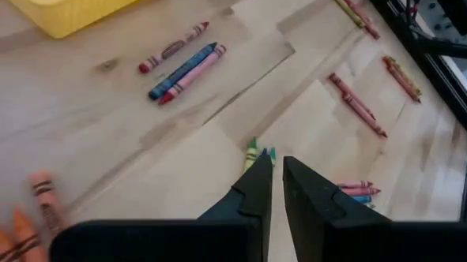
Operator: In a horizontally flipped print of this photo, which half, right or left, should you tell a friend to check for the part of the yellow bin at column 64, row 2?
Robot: right
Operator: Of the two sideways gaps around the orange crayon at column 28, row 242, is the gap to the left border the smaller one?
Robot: yes
